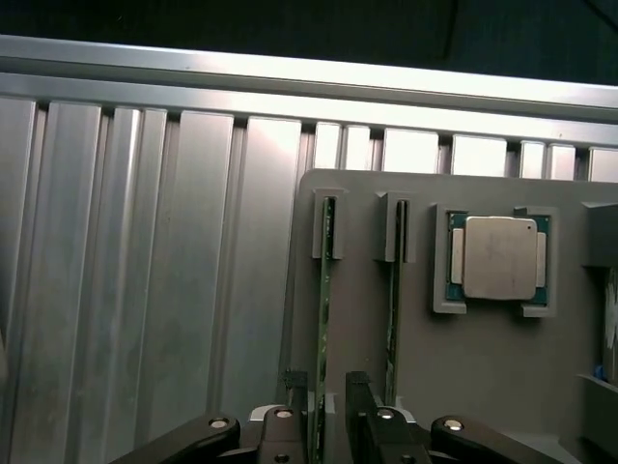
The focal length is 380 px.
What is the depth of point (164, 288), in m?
0.220
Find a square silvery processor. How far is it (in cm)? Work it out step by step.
Location: (500, 244)
Endpoints: (498, 299), (501, 217)
Span in pixels = sqrt((501 - 498)^2 + (299 - 217)^2) = 82 px
Physical span ≈ 4.2 cm
Depth = focal length * physical span / span in pixels = 380 * 4.2 / 82 = 19.5 cm
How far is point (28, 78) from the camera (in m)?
0.224
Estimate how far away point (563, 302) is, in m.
0.208
